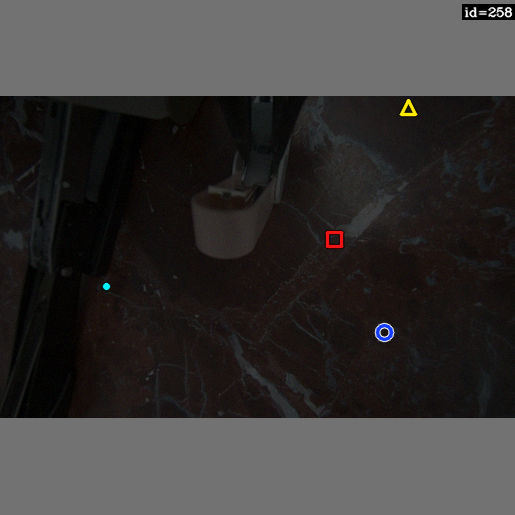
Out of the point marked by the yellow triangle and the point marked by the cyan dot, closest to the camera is the point marked by the yellow triangle.
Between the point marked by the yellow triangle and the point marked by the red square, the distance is 0.086 m.
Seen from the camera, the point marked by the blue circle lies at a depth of 0.117 m.
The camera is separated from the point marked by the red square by 0.118 m.
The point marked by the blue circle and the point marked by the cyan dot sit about 0.201 m from each other.
